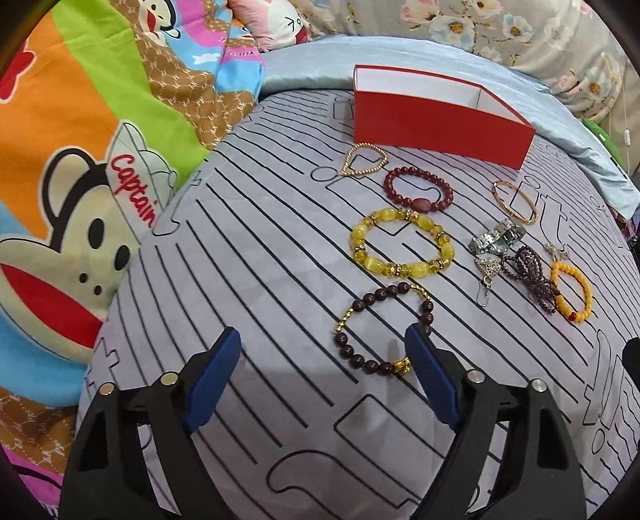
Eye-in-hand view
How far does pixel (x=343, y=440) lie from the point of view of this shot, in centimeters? 10.4
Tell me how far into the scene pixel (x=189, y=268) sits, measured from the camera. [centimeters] 17.1
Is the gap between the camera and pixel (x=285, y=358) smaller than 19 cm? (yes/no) yes
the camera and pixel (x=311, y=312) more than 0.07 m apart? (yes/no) yes
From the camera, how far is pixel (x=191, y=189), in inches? 8.9
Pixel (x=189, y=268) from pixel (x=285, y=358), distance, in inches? 4.0
